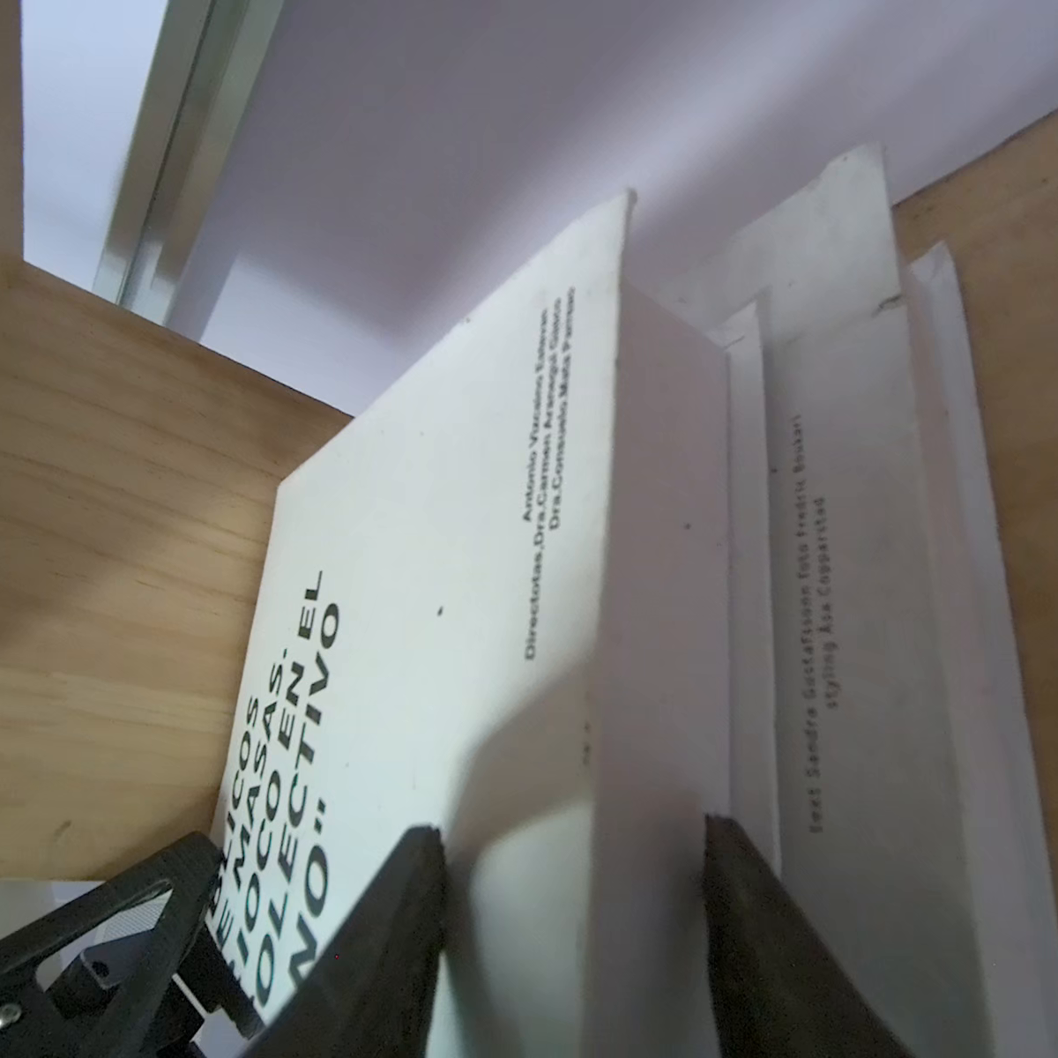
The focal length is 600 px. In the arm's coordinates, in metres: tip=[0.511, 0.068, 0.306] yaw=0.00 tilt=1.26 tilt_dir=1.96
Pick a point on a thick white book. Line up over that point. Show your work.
Thick white book: at (483, 685)
Spot straight below the gripper: (557, 852)
Offset right in the picture ≈ -0.003 m
Offset up in the picture ≈ 0.023 m
Picture right, in the arm's axes = (cos(yaw), sin(yaw)) = (cos(0.00), sin(0.00)) = (1.000, 0.000)
Picture up, in the arm's axes = (-sin(yaw), cos(yaw)) = (0.000, 1.000)
Move = offset right * picture right + offset up * picture up = -0.003 * (1.000, 0.000) + 0.023 * (0.000, 1.000) = (-0.003, 0.023) m
Target = tip + move = (0.511, 0.068) + (-0.003, 0.023) = (0.508, 0.091) m
Length of the move = sqrt((-0.003)^2 + 0.023^2) = 0.023 m
Lined up before moving (within 0.02 m)? 0.023 >= 0.02, so no
